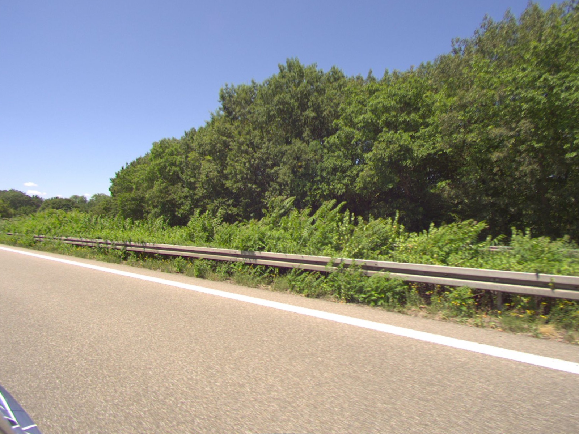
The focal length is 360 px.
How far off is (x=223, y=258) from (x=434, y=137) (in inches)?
998

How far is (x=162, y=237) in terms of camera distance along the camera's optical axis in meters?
12.1

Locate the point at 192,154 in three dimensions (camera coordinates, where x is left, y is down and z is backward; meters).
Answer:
(14.09, -8.85, -52.34)

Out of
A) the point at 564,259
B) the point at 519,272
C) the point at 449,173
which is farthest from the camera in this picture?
the point at 449,173

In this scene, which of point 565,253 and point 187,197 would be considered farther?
point 187,197

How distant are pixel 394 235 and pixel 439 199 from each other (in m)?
26.1

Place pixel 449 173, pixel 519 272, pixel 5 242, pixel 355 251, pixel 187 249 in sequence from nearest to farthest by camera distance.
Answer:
pixel 519 272 → pixel 355 251 → pixel 187 249 → pixel 5 242 → pixel 449 173

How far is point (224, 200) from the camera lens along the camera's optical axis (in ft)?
158

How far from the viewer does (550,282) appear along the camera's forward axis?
4988mm

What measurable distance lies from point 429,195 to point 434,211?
2.25 m

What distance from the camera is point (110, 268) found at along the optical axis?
1147 cm

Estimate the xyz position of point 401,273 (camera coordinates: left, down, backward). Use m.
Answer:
(-1.94, 0.95, -6.25)

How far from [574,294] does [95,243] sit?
16.0 m

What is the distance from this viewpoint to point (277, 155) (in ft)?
124

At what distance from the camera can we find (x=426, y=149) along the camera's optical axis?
27811 millimetres

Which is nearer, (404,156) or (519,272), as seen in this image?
(519,272)

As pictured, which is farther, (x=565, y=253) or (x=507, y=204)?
(x=507, y=204)

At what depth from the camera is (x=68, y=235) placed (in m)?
17.4

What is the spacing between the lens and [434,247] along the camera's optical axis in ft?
21.7

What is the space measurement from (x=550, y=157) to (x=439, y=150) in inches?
289

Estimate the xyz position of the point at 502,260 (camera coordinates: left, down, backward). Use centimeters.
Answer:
(-338, 68, -577)

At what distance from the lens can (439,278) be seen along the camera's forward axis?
5.83 meters

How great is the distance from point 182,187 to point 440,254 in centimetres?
6184
